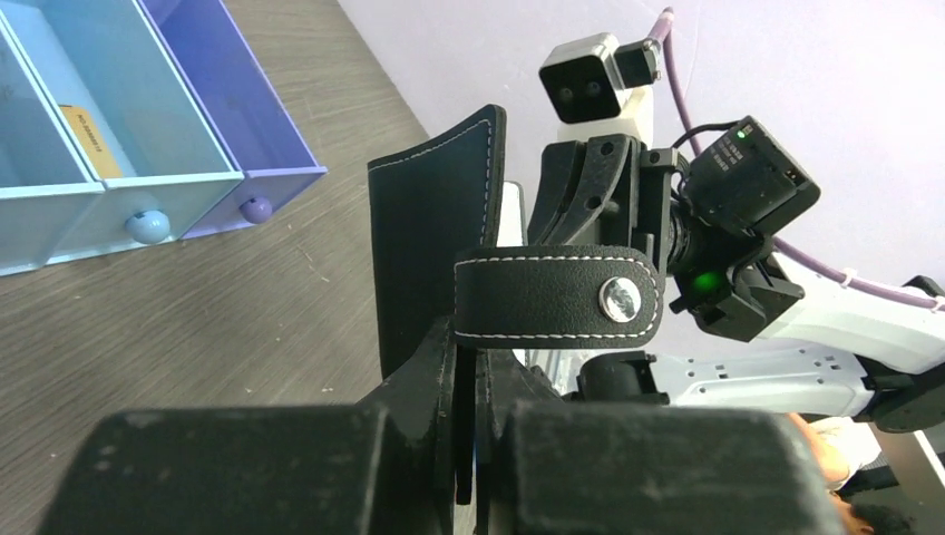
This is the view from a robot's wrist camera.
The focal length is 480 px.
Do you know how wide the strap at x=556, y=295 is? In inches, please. Maybe 0.8 in.
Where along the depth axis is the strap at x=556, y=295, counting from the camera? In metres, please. Somewhere near 0.099 m.
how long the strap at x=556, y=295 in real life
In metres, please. I'd say 0.043 m.
